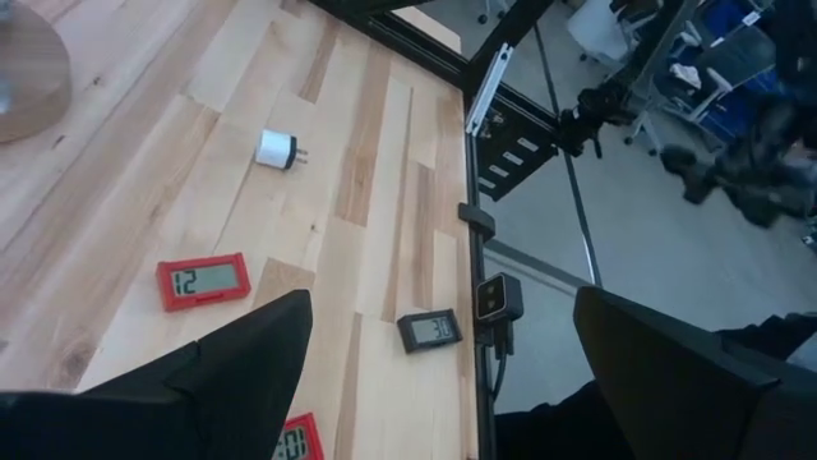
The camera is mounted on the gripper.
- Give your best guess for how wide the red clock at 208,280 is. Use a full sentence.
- The width of the red clock at 208,280 is 1.4 inches.
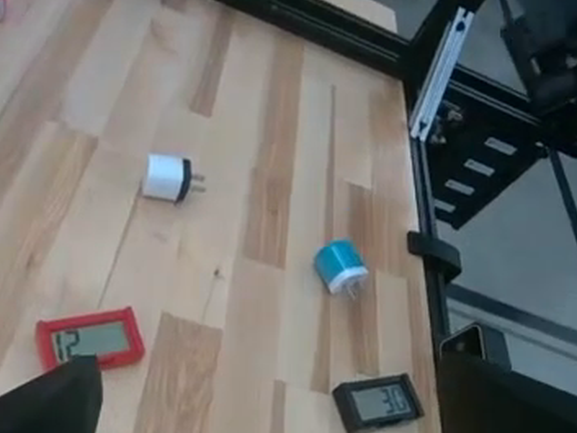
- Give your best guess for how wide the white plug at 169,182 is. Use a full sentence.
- The width of the white plug at 169,182 is 1.3 inches.
